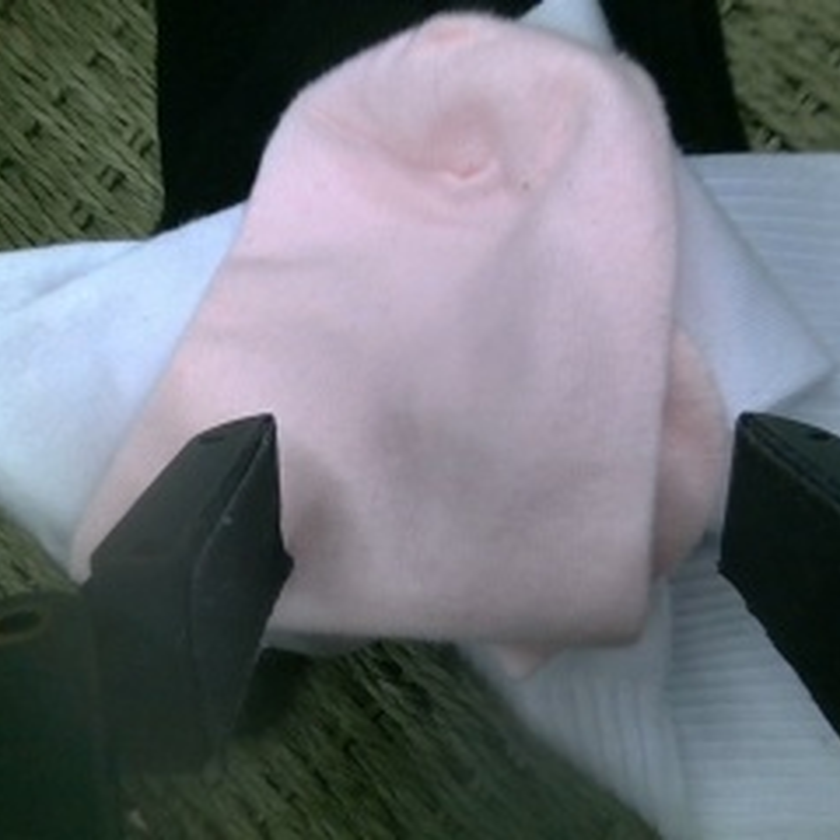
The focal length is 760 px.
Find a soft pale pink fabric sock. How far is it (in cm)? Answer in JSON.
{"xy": [435, 316], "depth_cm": 11.6}
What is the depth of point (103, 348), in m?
0.131
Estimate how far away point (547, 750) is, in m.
0.147
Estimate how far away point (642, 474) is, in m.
0.098
